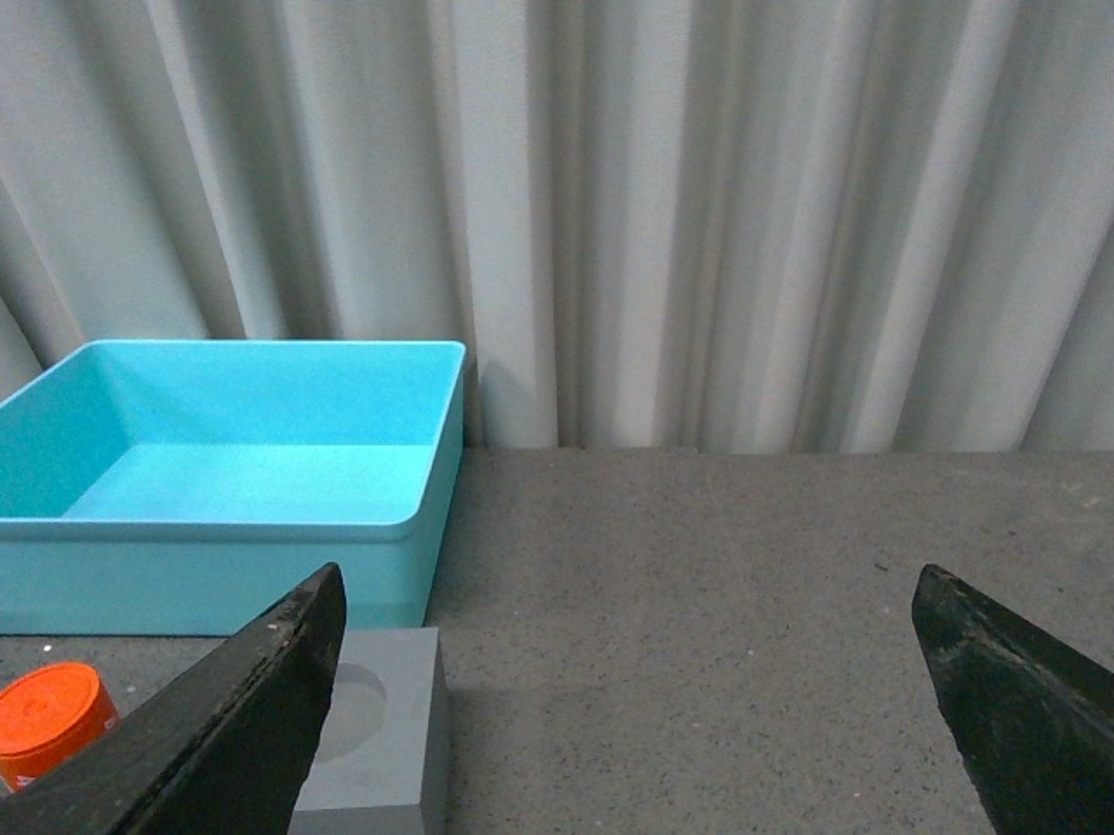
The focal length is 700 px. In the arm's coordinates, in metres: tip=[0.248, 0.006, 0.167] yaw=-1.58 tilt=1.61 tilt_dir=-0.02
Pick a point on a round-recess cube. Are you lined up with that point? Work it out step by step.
Round-recess cube: at (375, 748)
Going straight down, the gripper lands: below the image
Offset right in the image ≈ -0.086 m
Offset up in the image ≈ 0.109 m
Image right, in the arm's axes = (cos(yaw), sin(yaw)) = (cos(-1.58), sin(-1.58)) = (-0.009, -1.000)
Image up, in the arm's axes = (-sin(yaw), cos(yaw)) = (1.000, -0.009)
Move = offset right · image right + offset up · image up = -0.086 · (-0.009, -1.000) + 0.109 · (1.000, -0.009) = (0.110, 0.085) m
New position = tip + move = (0.248, 0.006) + (0.110, 0.085) = (0.358, 0.091) m
Distance to move = √(0.110² + 0.085²) = 0.139 m
Lined up (within 0.02 m)? 0.139 ≥ 0.02, so no
